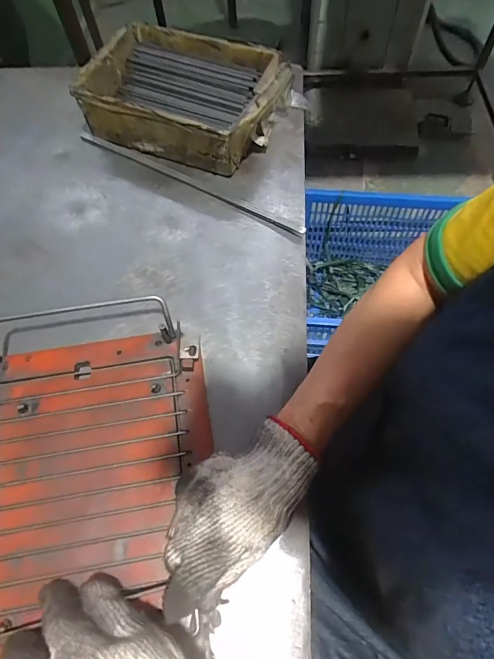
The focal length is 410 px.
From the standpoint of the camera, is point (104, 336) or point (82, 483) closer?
point (82, 483)

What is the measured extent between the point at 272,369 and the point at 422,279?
0.586 feet

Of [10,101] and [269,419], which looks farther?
[10,101]

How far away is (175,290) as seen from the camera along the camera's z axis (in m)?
0.485

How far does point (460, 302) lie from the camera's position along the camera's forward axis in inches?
10.90

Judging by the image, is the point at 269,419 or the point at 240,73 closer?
the point at 269,419

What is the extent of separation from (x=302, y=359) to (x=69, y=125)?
512mm

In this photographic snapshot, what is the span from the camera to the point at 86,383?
0.422m

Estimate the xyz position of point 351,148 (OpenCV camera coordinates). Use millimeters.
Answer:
(389, -673, 1523)

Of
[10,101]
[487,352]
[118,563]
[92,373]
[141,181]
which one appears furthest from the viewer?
[10,101]

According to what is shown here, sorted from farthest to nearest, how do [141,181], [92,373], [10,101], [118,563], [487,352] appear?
1. [10,101]
2. [141,181]
3. [92,373]
4. [118,563]
5. [487,352]

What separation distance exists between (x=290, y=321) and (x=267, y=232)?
0.421 feet

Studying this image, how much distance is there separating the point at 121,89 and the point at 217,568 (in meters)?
0.649

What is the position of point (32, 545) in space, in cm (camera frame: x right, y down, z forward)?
(-18.7, 18.8, 35.6)

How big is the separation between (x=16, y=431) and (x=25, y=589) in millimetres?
137

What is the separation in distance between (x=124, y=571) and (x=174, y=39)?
2.289 feet

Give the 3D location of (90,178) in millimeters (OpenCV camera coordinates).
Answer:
(-221, -214, 579)

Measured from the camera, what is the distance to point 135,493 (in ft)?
1.225

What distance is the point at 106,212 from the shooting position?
0.538 metres

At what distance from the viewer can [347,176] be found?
1.490 m

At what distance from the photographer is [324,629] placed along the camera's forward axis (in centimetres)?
41.4

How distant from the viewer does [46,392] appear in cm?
41.9

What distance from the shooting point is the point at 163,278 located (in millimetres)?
496
